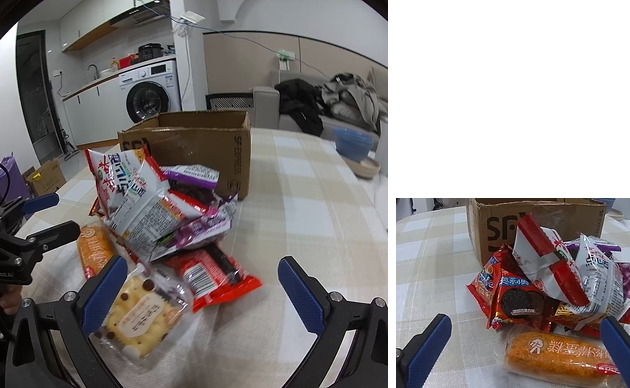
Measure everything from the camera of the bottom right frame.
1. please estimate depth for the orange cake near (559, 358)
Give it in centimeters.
15.9 cm from the camera.
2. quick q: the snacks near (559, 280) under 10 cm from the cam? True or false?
False
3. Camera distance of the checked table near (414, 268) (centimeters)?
Approximately 31.9 cm.
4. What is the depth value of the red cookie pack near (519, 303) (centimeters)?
About 19.0 cm.
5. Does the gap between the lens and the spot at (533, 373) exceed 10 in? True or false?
False
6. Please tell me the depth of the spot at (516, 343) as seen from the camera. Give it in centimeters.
About 17.6 cm.
